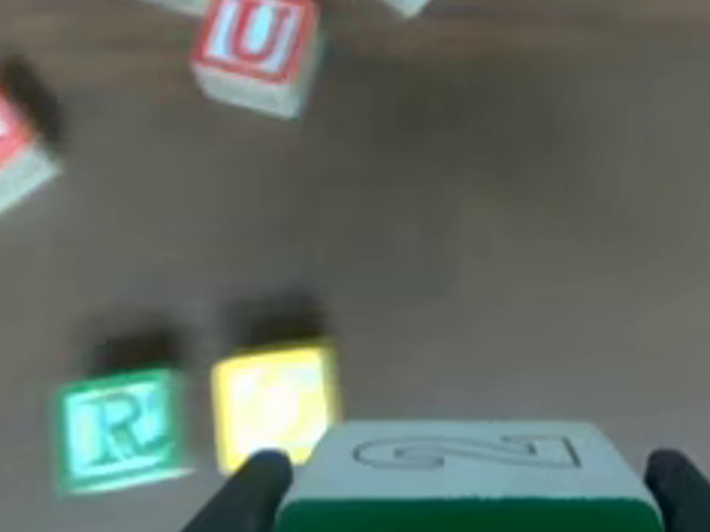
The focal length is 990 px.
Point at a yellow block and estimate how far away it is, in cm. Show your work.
Location: (273, 385)
Endpoints: (214, 415), (337, 396)
Size in the image = sqrt((337 - 214)**2 + (415 - 396)**2) = 124 px
Physical size ~ 3.3 cm
Distance = focal length * physical size / size in the image = 990 * 3.3 / 124 = 26.3 cm
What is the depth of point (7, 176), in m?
0.287
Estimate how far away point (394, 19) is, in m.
0.329
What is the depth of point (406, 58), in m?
0.326
